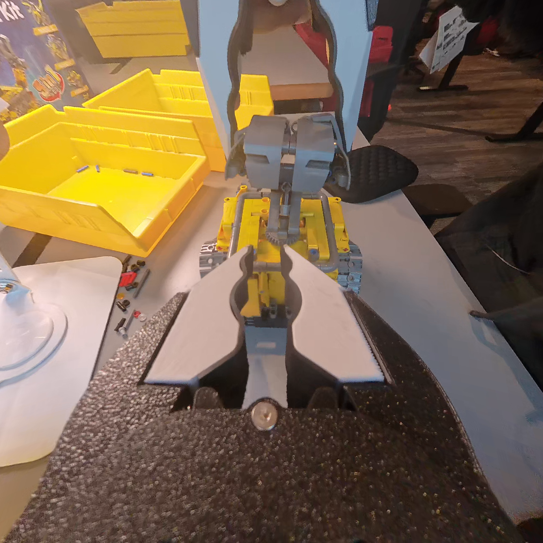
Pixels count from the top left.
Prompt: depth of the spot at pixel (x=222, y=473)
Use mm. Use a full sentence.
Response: The spot at pixel (x=222, y=473) lies at roughly 44 mm from the camera.

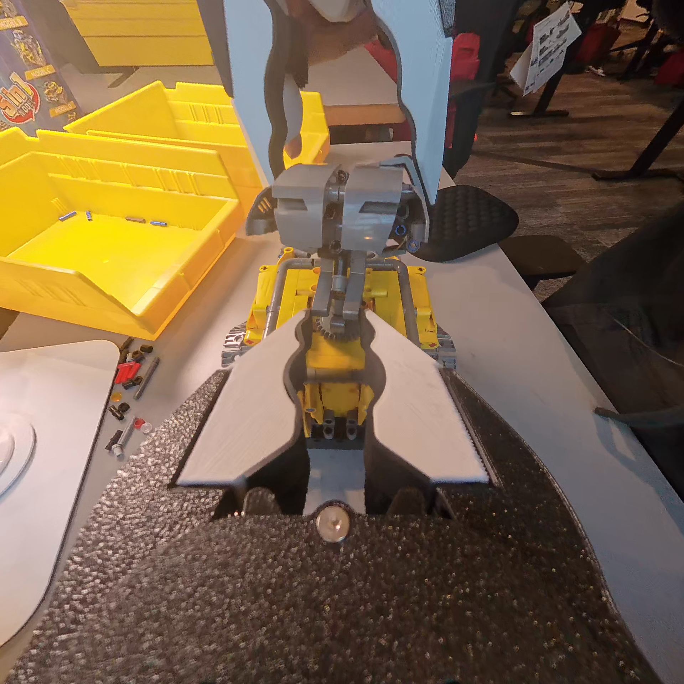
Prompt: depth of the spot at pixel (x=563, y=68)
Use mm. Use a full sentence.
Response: The spot at pixel (x=563, y=68) lies at roughly 2402 mm from the camera.

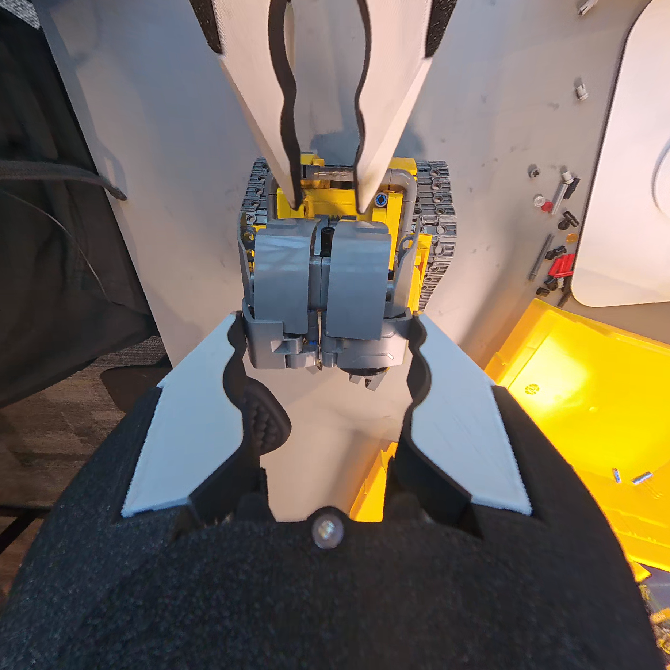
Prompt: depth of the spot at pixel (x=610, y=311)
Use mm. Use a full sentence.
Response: The spot at pixel (x=610, y=311) lies at roughly 298 mm from the camera.

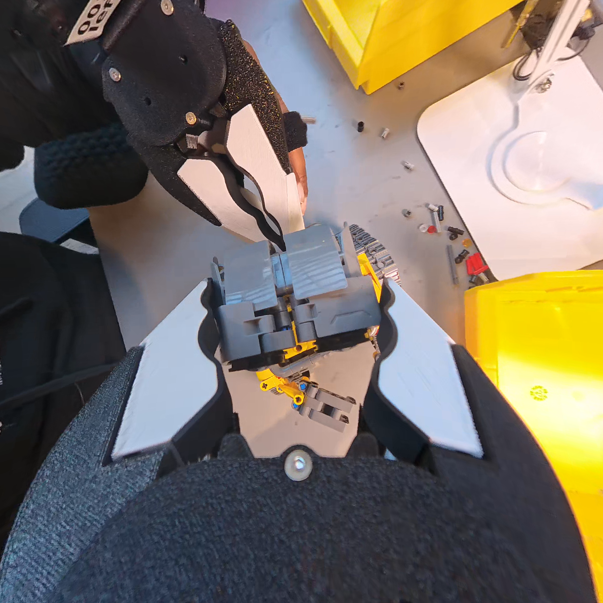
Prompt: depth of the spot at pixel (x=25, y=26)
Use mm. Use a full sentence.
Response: The spot at pixel (x=25, y=26) lies at roughly 160 mm from the camera.

